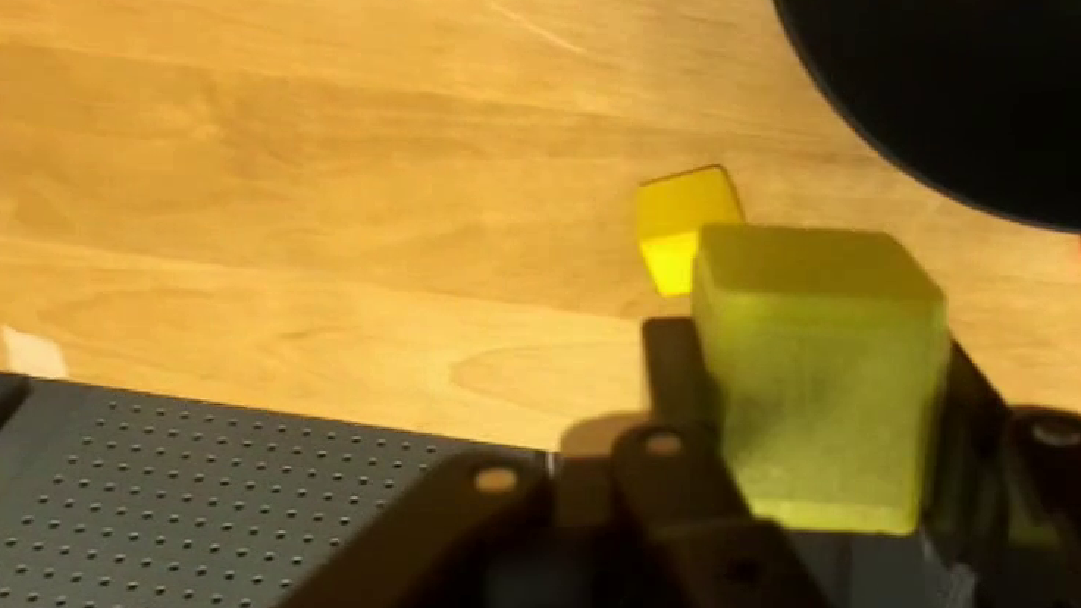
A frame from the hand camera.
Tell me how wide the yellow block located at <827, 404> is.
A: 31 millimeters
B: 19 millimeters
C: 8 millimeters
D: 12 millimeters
A: 31 millimeters
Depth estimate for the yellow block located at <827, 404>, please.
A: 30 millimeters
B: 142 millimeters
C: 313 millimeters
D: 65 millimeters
B: 142 millimeters
